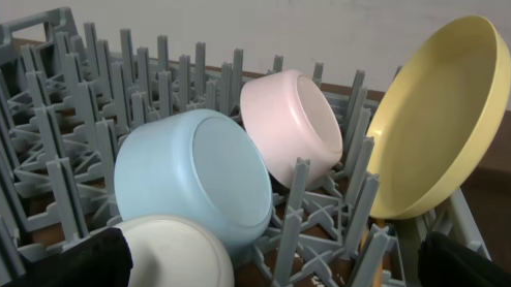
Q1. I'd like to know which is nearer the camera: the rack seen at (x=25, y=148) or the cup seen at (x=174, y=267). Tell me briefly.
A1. Should be the cup.

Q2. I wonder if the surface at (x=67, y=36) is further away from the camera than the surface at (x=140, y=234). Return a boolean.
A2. True

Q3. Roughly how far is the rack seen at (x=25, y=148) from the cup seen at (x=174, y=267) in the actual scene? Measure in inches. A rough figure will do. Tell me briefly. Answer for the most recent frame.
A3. Looks like 12 inches.

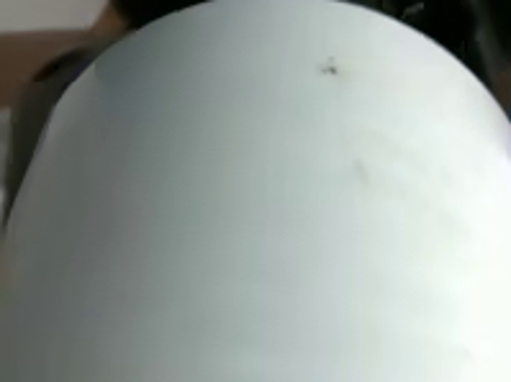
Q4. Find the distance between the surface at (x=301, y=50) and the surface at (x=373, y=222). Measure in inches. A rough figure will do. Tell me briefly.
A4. About 1 inch.

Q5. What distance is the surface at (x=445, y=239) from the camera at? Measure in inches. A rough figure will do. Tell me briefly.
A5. I'd estimate 3 inches.

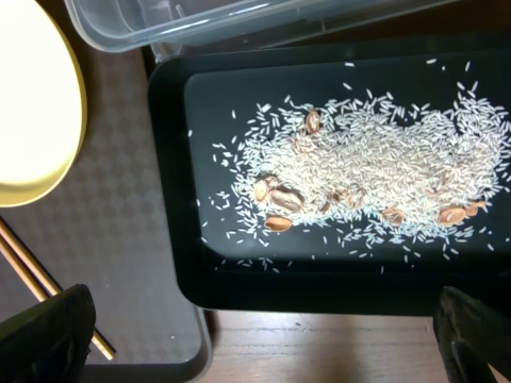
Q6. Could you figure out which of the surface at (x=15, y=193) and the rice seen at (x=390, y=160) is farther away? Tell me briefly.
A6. The surface at (x=15, y=193), by depth.

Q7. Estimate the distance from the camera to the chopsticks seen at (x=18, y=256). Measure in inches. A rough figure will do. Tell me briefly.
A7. The chopsticks seen at (x=18, y=256) sit about 13 inches away.

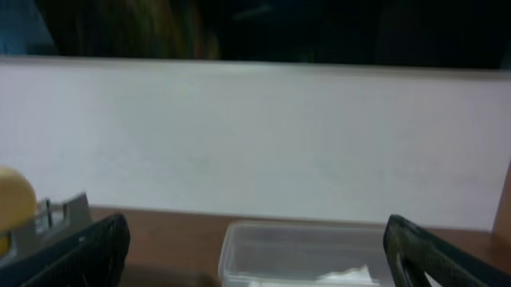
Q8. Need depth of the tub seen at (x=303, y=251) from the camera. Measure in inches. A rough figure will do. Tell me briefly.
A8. Looks like 16 inches.

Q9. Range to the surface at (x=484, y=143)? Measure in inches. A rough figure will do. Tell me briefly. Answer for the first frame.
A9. Estimated at 8 inches.

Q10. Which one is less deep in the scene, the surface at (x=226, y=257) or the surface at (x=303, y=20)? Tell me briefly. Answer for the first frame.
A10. The surface at (x=226, y=257), by the look of it.

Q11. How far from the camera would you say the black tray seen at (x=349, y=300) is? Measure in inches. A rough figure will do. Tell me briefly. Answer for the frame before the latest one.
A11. I'd say 11 inches.

